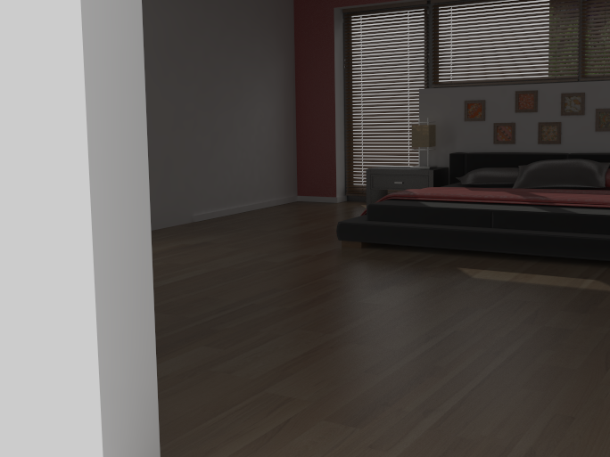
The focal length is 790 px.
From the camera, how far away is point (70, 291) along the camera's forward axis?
1.83 metres

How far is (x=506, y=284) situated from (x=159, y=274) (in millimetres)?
2078

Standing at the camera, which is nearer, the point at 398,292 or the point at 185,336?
the point at 185,336

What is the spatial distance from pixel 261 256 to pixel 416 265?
1.10m

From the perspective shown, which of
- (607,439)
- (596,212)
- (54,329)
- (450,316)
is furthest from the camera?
(596,212)

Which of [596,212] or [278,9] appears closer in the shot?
[596,212]

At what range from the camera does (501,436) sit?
246 cm

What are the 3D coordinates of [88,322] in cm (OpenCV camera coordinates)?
(-50, 22, 181)

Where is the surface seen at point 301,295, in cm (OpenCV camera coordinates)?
(-2, 36, 434)

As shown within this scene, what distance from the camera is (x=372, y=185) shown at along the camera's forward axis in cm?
789

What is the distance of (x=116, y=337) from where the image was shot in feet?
6.09

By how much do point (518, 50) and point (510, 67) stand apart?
0.58 feet

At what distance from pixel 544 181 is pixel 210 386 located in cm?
451

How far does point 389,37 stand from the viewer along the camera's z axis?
8.36 m

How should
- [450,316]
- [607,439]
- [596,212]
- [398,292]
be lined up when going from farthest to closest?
[596,212] → [398,292] → [450,316] → [607,439]

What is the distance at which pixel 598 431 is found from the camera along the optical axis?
2.50 m

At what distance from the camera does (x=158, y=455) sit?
2.02 m

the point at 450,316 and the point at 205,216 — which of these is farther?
the point at 205,216

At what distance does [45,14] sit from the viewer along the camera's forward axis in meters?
1.75

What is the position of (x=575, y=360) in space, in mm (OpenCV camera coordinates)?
(1051, 513, 3187)

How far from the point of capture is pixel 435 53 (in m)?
8.17

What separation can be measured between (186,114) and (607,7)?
392 centimetres

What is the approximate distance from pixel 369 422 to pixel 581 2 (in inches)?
237
